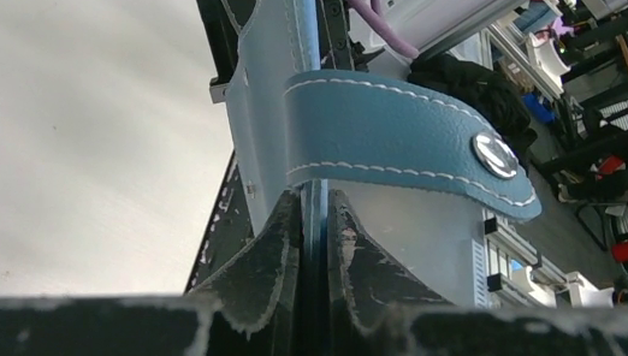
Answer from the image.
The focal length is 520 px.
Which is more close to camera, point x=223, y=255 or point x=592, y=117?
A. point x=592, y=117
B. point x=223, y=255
B. point x=223, y=255
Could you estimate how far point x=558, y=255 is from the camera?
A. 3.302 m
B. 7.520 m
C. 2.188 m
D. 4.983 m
A. 3.302 m
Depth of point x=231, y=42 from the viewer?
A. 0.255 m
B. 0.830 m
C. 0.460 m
A. 0.255 m
